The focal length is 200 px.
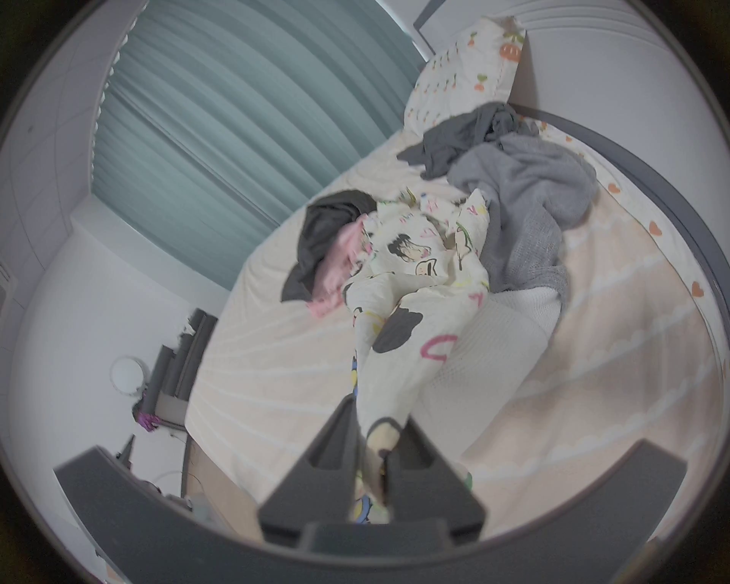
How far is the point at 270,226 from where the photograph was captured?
67.43 inches

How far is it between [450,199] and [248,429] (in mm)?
713

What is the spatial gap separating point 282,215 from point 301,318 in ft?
4.867

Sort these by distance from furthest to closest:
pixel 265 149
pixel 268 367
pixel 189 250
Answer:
pixel 189 250 → pixel 265 149 → pixel 268 367

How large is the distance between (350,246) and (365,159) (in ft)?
2.635

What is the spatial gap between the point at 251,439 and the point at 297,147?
1.602m

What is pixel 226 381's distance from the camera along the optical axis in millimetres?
622

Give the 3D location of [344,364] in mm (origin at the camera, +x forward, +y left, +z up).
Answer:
(319, 34, -121)

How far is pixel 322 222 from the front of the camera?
0.425m

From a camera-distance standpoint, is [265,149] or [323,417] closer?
[323,417]

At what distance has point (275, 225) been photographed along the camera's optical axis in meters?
1.704

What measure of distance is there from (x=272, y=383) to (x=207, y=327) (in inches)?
104.17

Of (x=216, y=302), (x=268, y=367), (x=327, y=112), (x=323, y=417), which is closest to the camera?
(x=323, y=417)

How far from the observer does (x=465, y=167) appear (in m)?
0.306

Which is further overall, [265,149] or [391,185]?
[265,149]

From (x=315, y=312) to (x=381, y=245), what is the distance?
0.240 m

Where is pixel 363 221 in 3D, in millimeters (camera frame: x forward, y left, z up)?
(386, 3, 142)

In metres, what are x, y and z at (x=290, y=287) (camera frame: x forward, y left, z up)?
(0.428, 0.167, 0.011)

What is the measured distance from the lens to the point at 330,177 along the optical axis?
135.3 cm

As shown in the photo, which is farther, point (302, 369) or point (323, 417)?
point (302, 369)

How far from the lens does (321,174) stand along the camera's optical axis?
1.334 metres

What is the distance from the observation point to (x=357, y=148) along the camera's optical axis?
1181 mm

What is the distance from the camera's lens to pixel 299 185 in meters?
1.403
